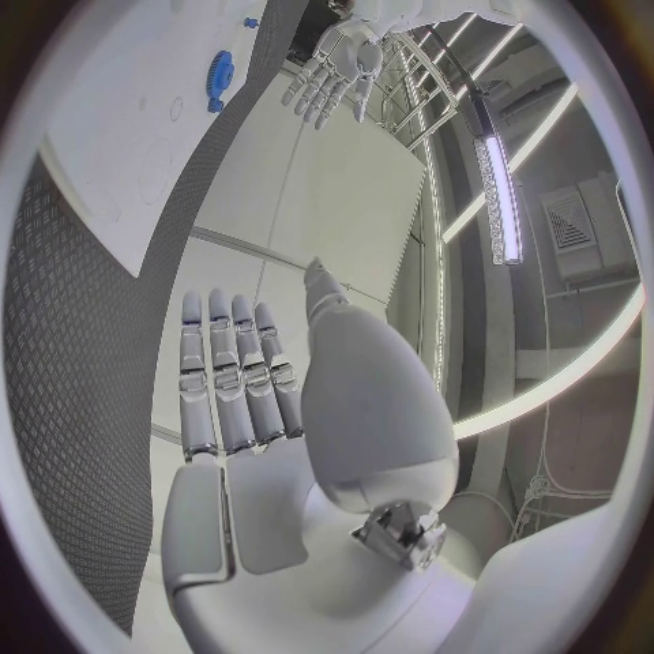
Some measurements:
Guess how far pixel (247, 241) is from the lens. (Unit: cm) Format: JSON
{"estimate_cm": 111.0}
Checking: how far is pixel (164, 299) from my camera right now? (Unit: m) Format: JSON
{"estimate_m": 0.279}
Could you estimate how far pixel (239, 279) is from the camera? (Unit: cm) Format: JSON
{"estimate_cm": 118.1}
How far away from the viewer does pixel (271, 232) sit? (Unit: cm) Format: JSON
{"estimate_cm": 111.5}
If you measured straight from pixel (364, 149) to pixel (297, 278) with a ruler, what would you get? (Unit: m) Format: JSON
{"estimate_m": 0.831}
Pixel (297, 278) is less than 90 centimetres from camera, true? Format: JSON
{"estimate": false}
